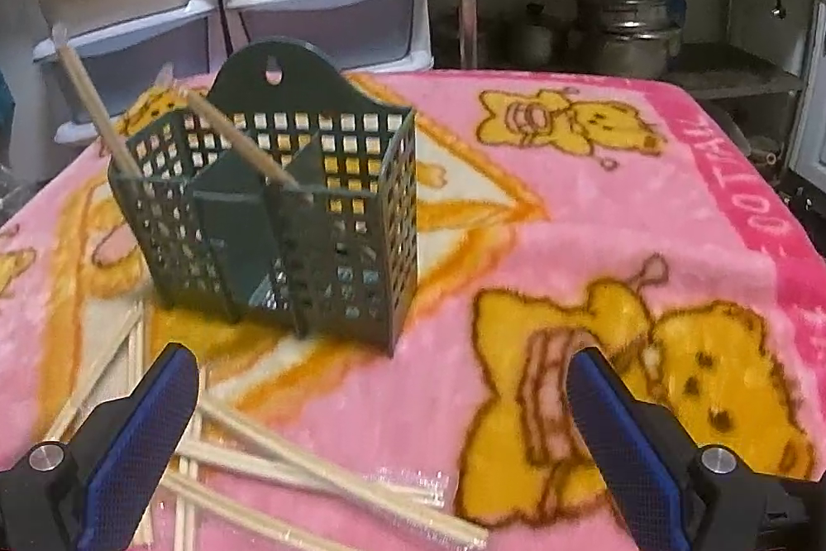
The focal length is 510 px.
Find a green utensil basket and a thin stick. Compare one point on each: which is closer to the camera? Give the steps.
Green utensil basket: at (325, 258), depth ~ 26.4 cm
Thin stick: at (458, 530), depth ~ 18.6 cm
Comparison: 18.6 < 26.4
Answer: thin stick
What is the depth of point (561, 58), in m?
1.098
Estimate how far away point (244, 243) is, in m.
0.280
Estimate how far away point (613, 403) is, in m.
0.089
